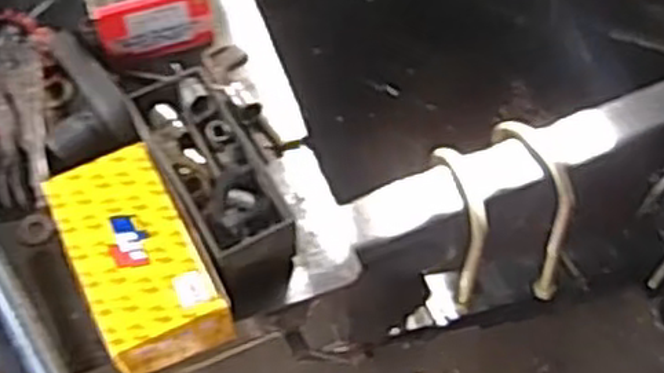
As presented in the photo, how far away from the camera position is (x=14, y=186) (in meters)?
0.909

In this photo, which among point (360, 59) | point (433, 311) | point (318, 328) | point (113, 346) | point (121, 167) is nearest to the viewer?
point (113, 346)

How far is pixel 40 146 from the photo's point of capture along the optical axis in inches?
36.59

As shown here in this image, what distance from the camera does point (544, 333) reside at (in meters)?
1.481

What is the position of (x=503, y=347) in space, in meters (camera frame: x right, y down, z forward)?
(0.280, 0.263, 1.471)

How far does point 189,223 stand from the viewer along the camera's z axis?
0.831 metres

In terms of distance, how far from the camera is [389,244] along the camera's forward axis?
2.986 ft

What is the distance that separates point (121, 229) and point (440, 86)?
968 mm

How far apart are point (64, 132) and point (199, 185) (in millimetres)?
154

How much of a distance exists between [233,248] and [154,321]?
92mm

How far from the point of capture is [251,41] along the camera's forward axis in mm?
1021

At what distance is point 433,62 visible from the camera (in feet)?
5.537

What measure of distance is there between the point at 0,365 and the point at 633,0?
1.369 meters

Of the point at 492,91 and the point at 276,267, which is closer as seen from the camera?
the point at 276,267

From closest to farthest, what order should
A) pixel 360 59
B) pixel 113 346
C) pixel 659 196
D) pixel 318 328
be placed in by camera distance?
pixel 113 346 < pixel 318 328 < pixel 659 196 < pixel 360 59

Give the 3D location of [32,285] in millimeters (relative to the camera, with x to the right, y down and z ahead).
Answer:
(-276, 91, 876)

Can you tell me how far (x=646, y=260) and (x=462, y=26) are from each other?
0.585m

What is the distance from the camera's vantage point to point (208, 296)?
31.08 inches

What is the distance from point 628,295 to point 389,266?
666 mm

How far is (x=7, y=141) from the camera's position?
930mm

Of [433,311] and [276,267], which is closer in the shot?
[276,267]

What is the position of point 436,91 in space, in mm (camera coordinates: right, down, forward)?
(195, -178, 1687)

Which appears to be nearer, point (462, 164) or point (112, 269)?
point (112, 269)
